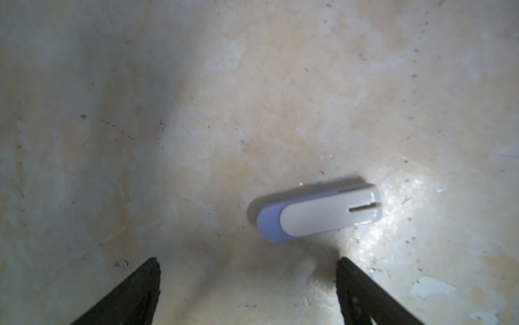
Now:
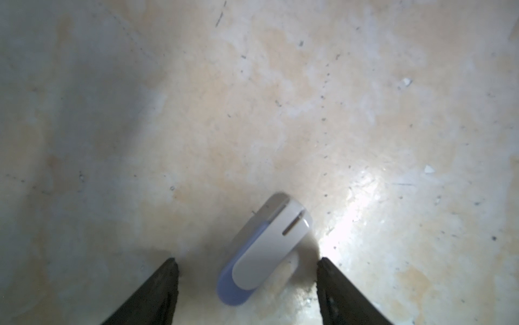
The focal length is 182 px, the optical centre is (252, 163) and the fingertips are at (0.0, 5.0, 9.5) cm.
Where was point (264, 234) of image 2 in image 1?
[330, 198]
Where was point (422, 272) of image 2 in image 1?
[516, 260]
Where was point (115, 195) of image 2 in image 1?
[190, 144]
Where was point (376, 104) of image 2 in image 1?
[485, 58]
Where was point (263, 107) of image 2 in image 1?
[345, 61]
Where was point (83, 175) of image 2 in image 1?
[162, 124]
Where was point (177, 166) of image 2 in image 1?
[249, 120]
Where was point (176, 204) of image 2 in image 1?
[245, 158]
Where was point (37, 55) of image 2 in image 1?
[132, 10]
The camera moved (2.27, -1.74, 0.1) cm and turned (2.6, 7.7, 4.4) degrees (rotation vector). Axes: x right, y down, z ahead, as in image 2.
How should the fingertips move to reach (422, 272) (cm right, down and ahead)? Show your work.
Match in image 1: (516, 260)
Lens distortion: small
Corrected for the turn = (516, 260) rotated by (-2.6, -7.7, -4.4) degrees = (462, 237)
Shift in x = 462 - 422 = 40 px
Pixels from centre = 462 - 252 = 210 px
Depth = (focal length * move right - pixels from centre * move ahead) / shift = (182 * 2.27 - 210 * 0.1) / 40 = (413.14 - 21) / 40 = 392.14 / 40 = 9.8 cm
Right of the camera: about 9.2 cm
Down from the camera: about 5.5 cm
From the fingertips = (right, down, depth) - fingertips = (9.2, 5.5, 9.8) - (0.0, 5.0, 9.5) = (9.2, 0.5, 0.3) cm
If I closed now, would that point be between the fingertips? no
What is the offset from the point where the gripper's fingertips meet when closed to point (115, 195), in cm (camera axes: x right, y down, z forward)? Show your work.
Match in image 1: (190, 144)
Lens distortion: small
Corrected for the turn = (190, 144) rotated by (-2.6, -7.7, -4.4) degrees = (160, 158)
Shift in x = 160 - 115 = 45 px
Pixels from centre = 160 - 252 = -92 px
Depth = (focal length * move right - pixels from centre * move ahead) / shift = (182 * 2.27 - (-92) * 0.1) / 45 = (413.14 - (-9.2)) / 45 = 422.34 / 45 = 9.4 cm
Right of the camera: about -7.0 cm
Down from the camera: about 1.5 cm
From the fingertips = (right, down, depth) - fingertips = (-7.0, 1.5, 9.4) - (0.0, 5.0, 9.5) = (-7.0, -3.5, -0.1) cm
If I closed now, would that point be between the fingertips? no
